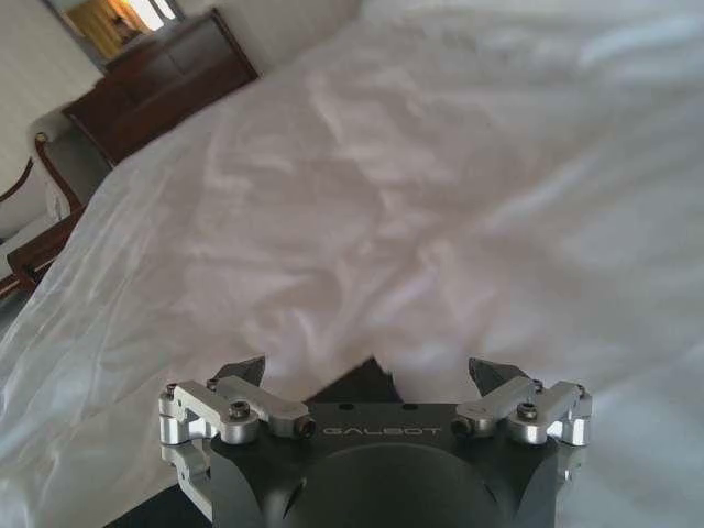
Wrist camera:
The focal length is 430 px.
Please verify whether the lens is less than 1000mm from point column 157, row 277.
Yes.

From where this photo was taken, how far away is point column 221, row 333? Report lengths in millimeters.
Around 459mm.

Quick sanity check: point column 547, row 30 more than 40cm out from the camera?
Yes.

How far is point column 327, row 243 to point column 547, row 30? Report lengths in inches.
Around 17.3in.

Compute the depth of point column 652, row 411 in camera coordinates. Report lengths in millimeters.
Around 217mm.

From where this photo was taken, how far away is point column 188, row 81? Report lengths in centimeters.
Around 273.2cm.

